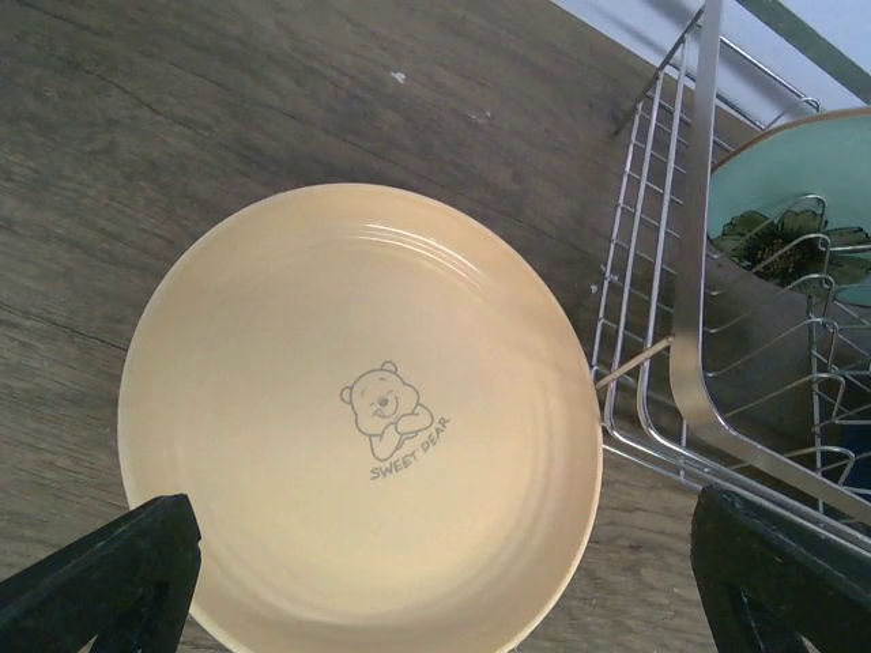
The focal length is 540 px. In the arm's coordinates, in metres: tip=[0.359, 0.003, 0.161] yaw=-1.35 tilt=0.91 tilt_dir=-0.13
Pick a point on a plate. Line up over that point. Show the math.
Plate: pixel (358, 381)
Where the gripper would land: (311, 543)
Gap right in the image: about 0.014 m
Gap up in the image: about 0.066 m
Image right, in the arm's axes = (cos(yaw), sin(yaw)) = (cos(-1.35), sin(-1.35)) = (0.219, -0.976)
Image up, in the arm's axes = (-sin(yaw), cos(yaw)) = (0.976, 0.219)
Move = gap right * image right + gap up * image up = 0.014 * (0.219, -0.976) + 0.066 * (0.976, 0.219) = (0.067, 0.001) m
Target = tip + move = (0.359, 0.003) + (0.067, 0.001) = (0.426, 0.004) m
Distance to move = sqrt(0.067^2 + 0.001^2) = 0.067 m
Already lined up (within 0.02 m)? 0.067 >= 0.02, so no
